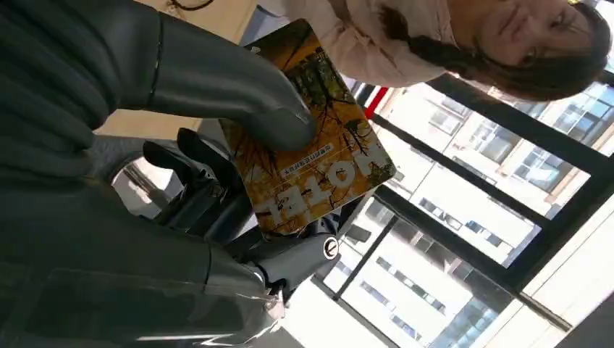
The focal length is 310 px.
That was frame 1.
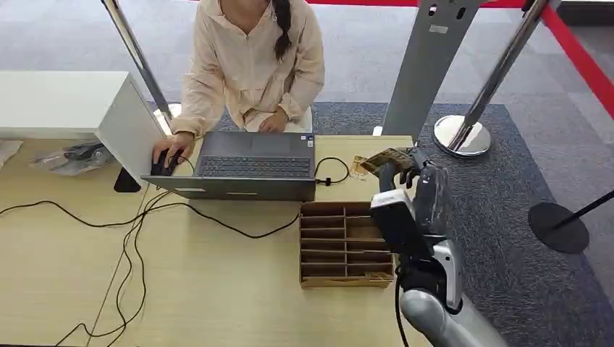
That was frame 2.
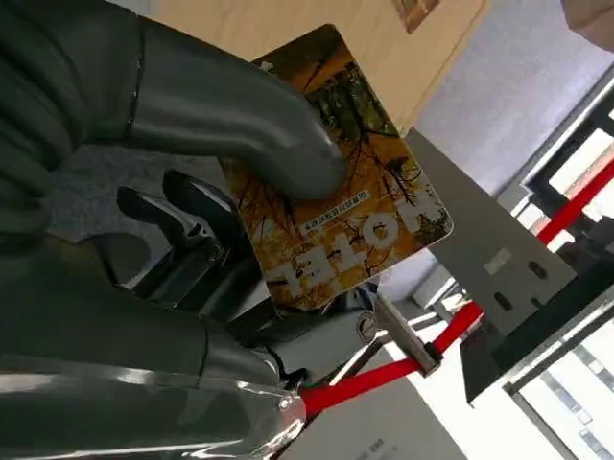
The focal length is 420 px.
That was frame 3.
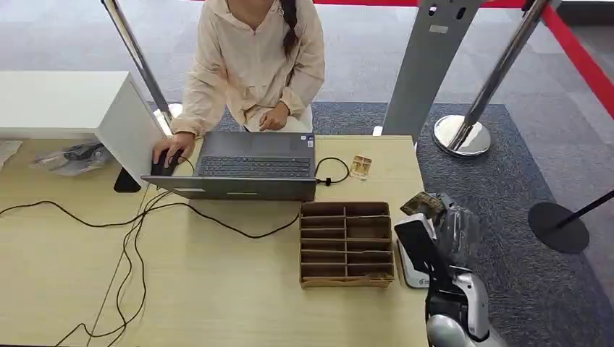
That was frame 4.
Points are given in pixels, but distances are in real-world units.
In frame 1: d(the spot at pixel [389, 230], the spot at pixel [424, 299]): 0.77 m
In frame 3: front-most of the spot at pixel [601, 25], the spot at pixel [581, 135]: the spot at pixel [601, 25]
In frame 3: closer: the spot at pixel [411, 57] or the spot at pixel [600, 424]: the spot at pixel [411, 57]
